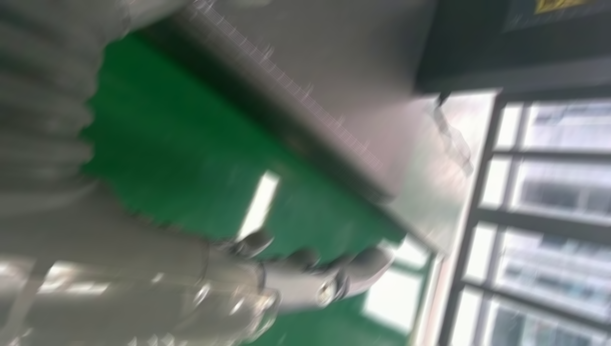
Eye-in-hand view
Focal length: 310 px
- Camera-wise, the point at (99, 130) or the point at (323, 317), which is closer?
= point at (99, 130)
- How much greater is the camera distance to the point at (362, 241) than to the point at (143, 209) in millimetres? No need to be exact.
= 227
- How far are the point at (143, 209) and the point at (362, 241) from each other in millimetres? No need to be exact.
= 321
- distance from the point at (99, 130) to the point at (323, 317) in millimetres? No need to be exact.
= 351
